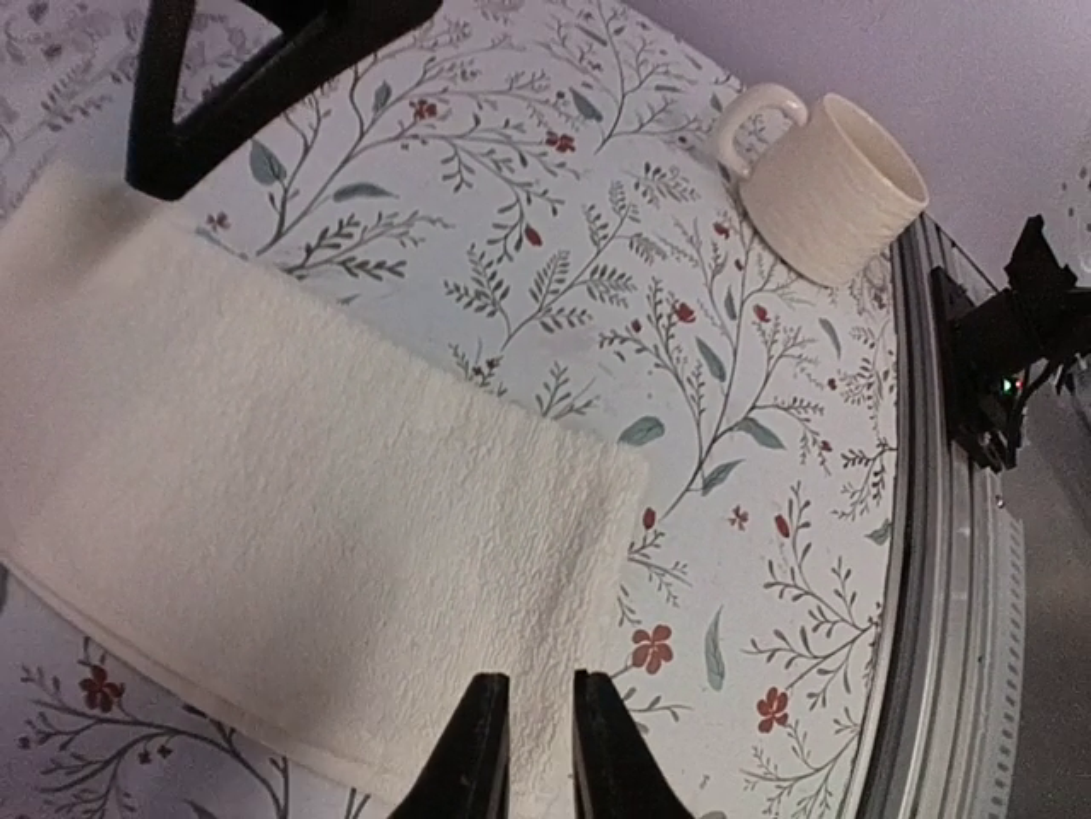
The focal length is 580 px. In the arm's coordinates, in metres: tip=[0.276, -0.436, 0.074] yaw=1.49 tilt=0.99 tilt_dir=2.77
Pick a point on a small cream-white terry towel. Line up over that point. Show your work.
Small cream-white terry towel: at (309, 529)
Where the gripper would land: (439, 687)
Gap right in the picture ≈ -0.043 m
Gap up in the picture ≈ 0.044 m
Picture right, in the arm's axes = (cos(yaw), sin(yaw)) = (cos(1.49), sin(1.49)) = (0.081, 0.997)
Picture up, in the arm's axes = (-sin(yaw), cos(yaw)) = (-0.997, 0.081)
Move = gap right * picture right + gap up * picture up = -0.043 * (0.081, 0.997) + 0.044 * (-0.997, 0.081) = (-0.047, -0.039) m
New position = tip + move = (0.276, -0.436) + (-0.047, -0.039) = (0.229, -0.475) m
Distance to move = sqrt((-0.047)^2 + (-0.039)^2) = 0.061 m
Already lined up (within 0.02 m)? 0.061 >= 0.02, so no
